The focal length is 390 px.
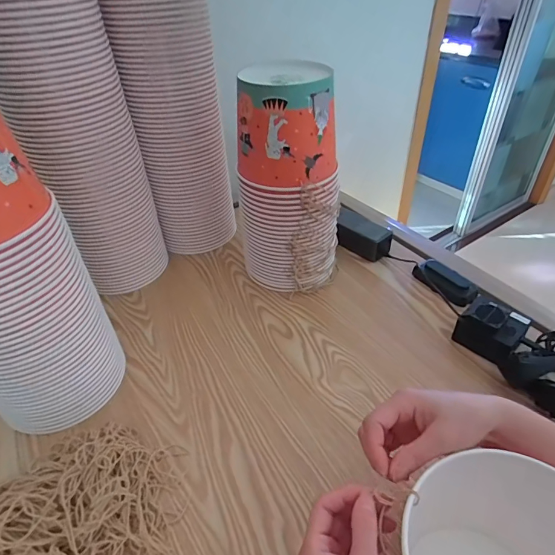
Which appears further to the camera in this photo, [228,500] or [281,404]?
[281,404]

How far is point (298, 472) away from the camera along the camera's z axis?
44.6cm

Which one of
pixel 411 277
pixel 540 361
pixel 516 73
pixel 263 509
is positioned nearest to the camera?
pixel 263 509

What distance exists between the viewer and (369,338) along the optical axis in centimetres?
58.9

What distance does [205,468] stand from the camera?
1.479 feet

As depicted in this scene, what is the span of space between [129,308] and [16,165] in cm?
34.0

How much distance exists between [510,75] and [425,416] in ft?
6.285

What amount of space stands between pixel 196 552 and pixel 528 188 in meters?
2.582

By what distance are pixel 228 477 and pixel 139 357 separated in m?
0.228

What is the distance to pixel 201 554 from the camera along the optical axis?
387 mm

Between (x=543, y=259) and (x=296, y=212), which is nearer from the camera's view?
(x=296, y=212)

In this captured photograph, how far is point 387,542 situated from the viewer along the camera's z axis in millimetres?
315

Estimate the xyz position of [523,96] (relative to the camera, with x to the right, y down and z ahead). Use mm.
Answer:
(1128, -831, 1797)

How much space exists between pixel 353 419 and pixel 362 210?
0.517 meters

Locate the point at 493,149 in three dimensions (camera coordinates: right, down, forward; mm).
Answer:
(1041, -619, 1885)

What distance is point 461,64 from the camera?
200.3 cm

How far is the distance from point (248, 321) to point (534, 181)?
2342mm

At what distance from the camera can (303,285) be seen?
2.198 ft

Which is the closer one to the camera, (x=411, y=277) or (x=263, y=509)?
(x=263, y=509)

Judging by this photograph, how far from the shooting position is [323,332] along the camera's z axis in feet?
1.976

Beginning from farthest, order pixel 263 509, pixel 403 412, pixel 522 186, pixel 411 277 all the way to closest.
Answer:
pixel 522 186
pixel 411 277
pixel 263 509
pixel 403 412

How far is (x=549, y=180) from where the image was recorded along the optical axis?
2349 millimetres

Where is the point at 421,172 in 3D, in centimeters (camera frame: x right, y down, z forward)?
(92.0, -67.2, 250.9)
